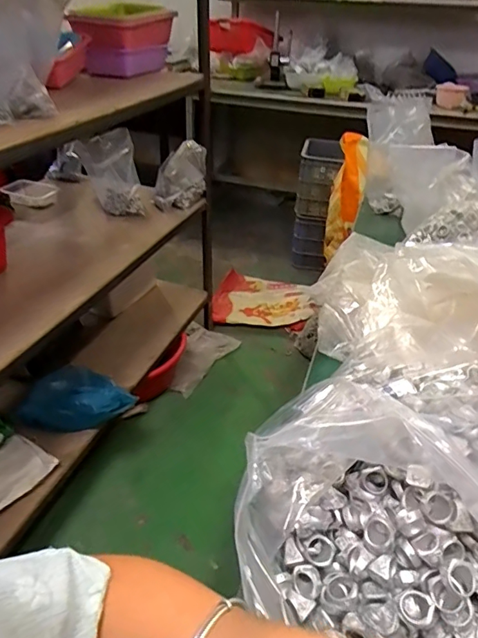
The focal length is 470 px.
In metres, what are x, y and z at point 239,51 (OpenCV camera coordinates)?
(0.001, -1.223, 2.164)

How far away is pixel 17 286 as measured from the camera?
109.7 cm

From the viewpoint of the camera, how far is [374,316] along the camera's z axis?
0.71m

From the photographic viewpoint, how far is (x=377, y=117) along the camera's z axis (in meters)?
1.20

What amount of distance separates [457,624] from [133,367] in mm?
1201

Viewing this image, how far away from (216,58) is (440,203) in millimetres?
1605

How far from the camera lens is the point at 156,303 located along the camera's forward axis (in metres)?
1.73

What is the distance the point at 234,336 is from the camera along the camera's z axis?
1924 mm

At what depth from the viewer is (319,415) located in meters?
0.43

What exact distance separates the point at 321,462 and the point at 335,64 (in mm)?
2170

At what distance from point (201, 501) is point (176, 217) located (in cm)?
86.4

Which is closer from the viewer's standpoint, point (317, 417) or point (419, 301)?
point (317, 417)

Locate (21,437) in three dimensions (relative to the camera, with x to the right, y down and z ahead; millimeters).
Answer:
(-542, 296, 1178)

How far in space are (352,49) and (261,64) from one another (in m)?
0.55

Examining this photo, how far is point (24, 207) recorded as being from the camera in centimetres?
141.7

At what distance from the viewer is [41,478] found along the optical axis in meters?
1.12

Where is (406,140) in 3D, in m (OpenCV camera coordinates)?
(0.402, -0.430, 1.137)

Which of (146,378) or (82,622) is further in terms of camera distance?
(146,378)

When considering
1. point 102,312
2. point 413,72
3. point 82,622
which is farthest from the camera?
point 413,72

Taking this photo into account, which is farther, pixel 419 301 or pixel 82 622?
pixel 419 301

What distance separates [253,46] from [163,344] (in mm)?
1557

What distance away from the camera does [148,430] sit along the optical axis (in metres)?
1.55

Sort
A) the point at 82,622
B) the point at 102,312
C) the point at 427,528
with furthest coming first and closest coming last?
the point at 102,312, the point at 427,528, the point at 82,622
